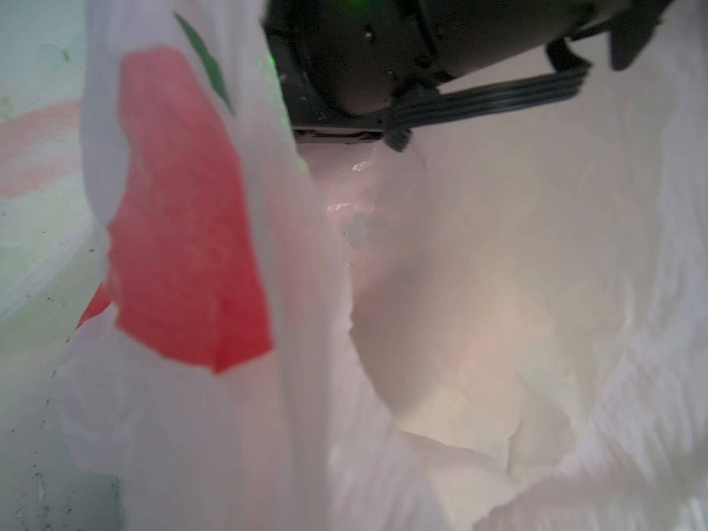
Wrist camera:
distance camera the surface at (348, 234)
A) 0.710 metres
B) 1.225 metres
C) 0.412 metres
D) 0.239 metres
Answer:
D)
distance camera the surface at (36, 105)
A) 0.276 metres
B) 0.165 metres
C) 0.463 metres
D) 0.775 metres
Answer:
A)
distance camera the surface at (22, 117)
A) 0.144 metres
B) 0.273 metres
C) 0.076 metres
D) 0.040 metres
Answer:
B)
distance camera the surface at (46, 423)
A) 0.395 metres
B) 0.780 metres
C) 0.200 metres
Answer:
C)
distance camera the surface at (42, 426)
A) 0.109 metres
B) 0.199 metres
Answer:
B)
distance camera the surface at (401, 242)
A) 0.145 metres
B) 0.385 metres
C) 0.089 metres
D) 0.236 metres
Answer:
D)
